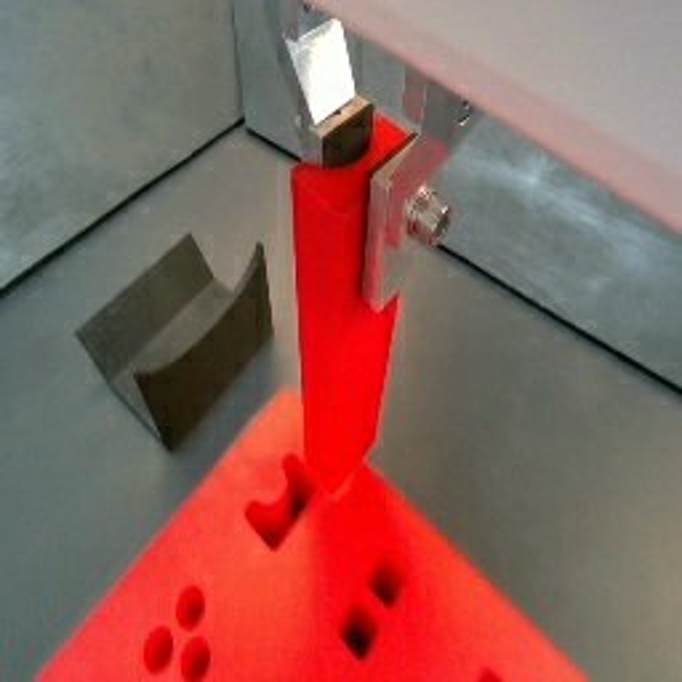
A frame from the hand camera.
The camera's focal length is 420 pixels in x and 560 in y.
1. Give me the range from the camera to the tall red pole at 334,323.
148 mm
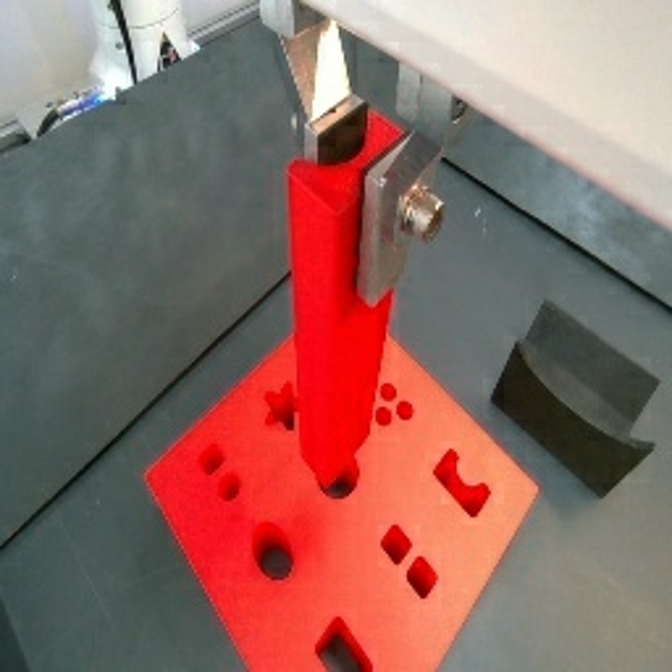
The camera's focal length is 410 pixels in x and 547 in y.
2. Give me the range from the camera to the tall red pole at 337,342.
158 mm
